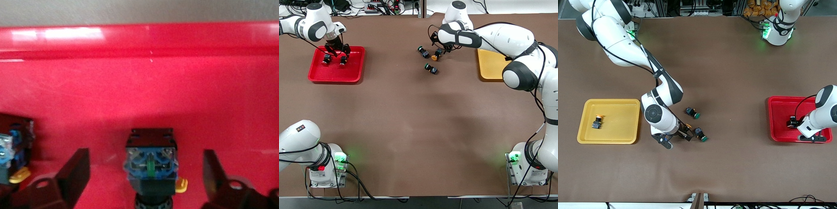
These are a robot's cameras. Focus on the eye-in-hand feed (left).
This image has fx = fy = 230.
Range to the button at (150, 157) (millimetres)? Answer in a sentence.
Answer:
It's about 154 millimetres away.
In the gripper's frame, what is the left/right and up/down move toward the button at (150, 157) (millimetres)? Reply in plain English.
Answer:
Needs 4 millimetres to the right and 11 millimetres up to point at the button at (150, 157).
